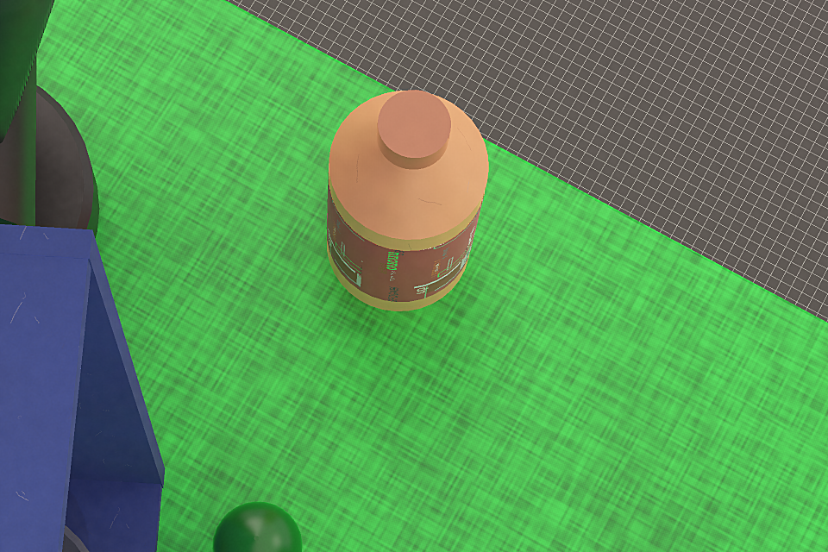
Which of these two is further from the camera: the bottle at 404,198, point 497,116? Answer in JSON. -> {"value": "point 497,116"}
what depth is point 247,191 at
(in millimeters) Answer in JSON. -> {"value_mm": 958}
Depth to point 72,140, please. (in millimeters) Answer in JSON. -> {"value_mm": 924}
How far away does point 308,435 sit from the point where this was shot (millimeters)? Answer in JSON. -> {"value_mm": 923}
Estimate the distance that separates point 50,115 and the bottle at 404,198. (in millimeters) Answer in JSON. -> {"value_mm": 194}
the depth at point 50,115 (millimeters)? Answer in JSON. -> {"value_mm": 928}
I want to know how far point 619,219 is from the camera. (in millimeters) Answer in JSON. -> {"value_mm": 964}
